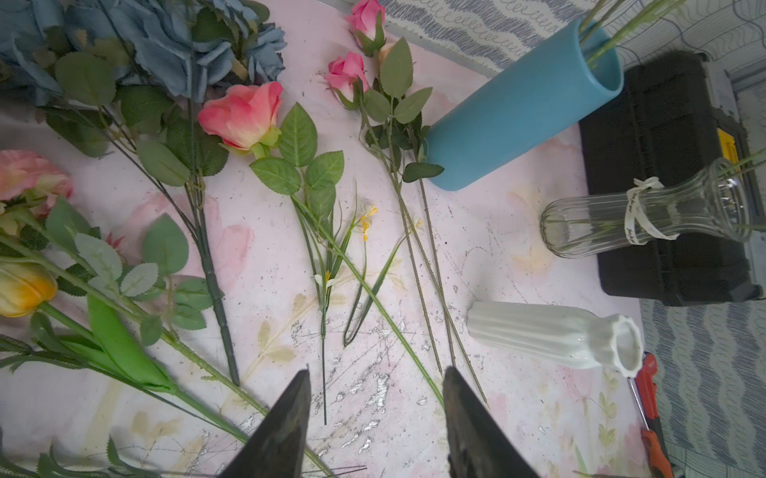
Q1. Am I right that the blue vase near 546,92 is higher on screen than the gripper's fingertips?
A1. Yes.

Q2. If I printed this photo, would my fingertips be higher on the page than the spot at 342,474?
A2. Yes.

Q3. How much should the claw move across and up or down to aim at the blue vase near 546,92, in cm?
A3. 15.0 cm right / 8.5 cm up.

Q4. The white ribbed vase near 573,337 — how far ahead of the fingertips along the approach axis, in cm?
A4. About 12.8 cm.

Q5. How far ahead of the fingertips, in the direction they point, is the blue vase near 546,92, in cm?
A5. About 20.2 cm.

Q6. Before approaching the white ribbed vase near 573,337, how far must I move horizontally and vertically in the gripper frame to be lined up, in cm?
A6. 19.1 cm right / 11.6 cm down.

